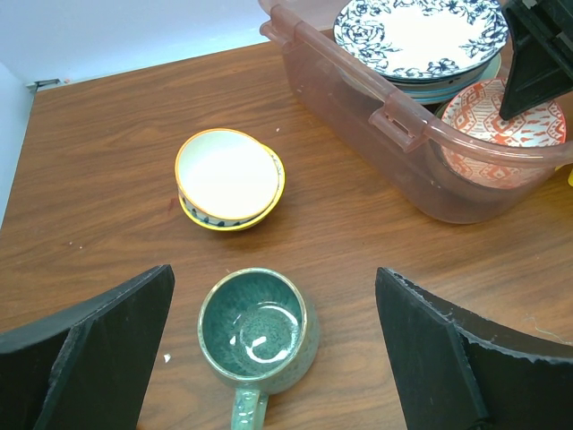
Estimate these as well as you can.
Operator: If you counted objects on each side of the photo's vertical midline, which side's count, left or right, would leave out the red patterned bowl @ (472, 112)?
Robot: left
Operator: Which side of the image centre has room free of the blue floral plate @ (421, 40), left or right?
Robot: left
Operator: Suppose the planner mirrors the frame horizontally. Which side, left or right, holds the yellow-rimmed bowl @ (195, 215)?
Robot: right
